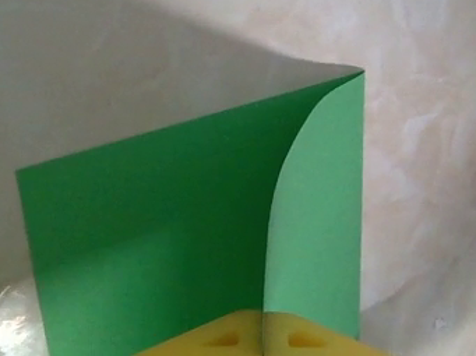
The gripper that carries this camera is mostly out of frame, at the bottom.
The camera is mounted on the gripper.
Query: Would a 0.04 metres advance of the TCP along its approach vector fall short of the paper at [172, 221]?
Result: No
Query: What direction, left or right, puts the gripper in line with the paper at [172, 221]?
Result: left
